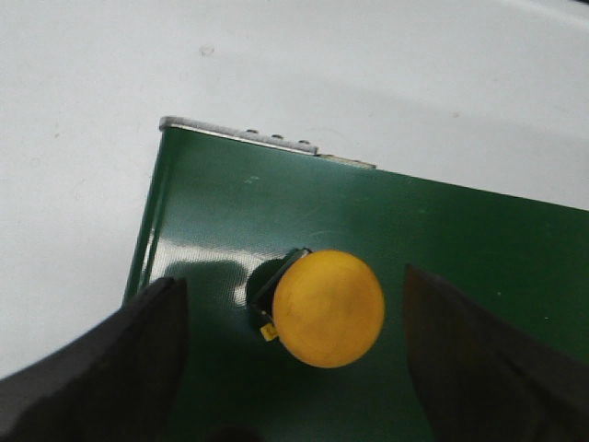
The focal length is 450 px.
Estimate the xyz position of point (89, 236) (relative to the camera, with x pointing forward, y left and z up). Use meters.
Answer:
(0.274, 0.124, -0.021)

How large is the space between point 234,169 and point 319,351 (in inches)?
3.98

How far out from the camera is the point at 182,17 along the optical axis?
0.304 m

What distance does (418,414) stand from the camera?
22.2cm

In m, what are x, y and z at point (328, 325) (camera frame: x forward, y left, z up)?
(0.163, -0.012, -0.045)

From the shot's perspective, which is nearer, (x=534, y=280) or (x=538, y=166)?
(x=534, y=280)

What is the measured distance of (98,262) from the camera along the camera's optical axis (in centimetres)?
27.2

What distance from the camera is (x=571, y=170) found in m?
0.333

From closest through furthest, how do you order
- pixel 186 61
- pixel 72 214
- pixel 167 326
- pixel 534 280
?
pixel 167 326
pixel 534 280
pixel 72 214
pixel 186 61

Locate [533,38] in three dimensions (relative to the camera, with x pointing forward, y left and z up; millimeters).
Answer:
(348, -182, 124)

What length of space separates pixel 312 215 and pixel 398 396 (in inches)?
3.82

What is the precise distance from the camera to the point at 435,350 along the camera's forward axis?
0.105 m

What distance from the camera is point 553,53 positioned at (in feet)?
1.144

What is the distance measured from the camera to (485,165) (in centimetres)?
32.2

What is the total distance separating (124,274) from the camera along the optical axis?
0.274 meters

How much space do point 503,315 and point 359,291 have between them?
0.112 meters

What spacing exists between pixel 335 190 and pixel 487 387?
0.511 feet

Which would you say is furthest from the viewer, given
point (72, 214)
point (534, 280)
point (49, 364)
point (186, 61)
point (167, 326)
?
point (186, 61)

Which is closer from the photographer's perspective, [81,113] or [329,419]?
[329,419]

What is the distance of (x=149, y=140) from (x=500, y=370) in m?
0.255

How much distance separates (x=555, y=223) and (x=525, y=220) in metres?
0.018

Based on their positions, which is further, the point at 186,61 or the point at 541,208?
the point at 186,61

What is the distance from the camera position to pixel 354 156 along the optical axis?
12.08 inches
